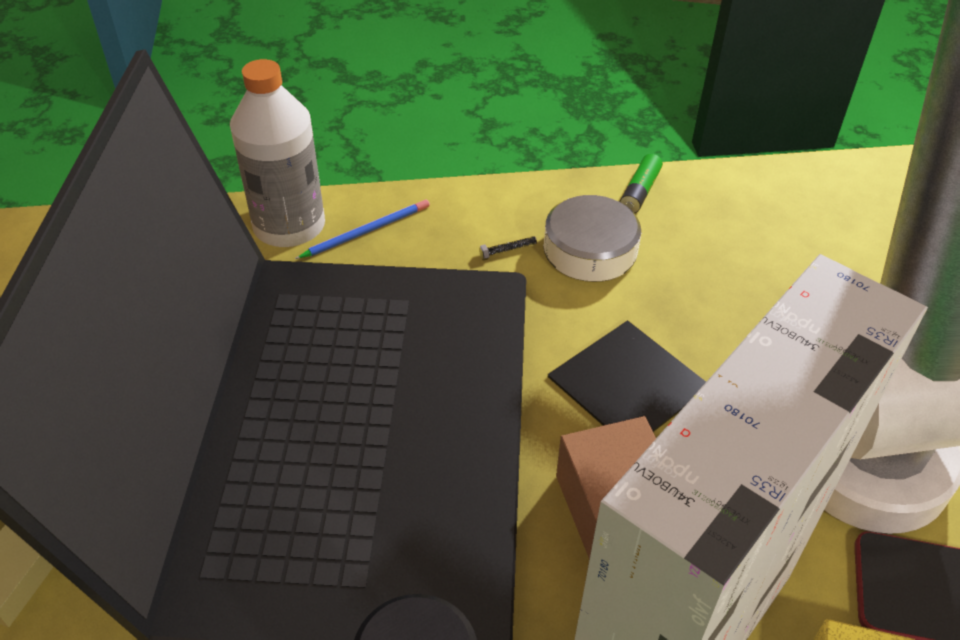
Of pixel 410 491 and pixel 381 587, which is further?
pixel 410 491

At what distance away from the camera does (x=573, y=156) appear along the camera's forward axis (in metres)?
2.018

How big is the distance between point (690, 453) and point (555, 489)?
314 mm

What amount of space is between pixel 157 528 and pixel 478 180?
18.23 inches

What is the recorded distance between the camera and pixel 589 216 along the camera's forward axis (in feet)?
2.808

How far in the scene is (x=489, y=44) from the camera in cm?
230.8

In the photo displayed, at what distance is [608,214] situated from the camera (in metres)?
0.858

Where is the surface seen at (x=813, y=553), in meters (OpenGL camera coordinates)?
(0.233, -0.163, -0.671)

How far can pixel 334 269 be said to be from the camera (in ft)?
2.757

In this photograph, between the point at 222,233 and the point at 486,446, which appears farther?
the point at 222,233

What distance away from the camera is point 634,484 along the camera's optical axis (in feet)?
1.278

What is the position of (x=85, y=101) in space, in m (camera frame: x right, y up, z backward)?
(-0.875, 0.485, -2.135)

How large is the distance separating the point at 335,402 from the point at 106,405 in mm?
187

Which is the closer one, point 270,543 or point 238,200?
point 270,543

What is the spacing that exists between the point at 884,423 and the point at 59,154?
72.79 inches

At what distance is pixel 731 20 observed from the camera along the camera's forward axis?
178.4 cm

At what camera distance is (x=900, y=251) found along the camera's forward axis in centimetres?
58.2
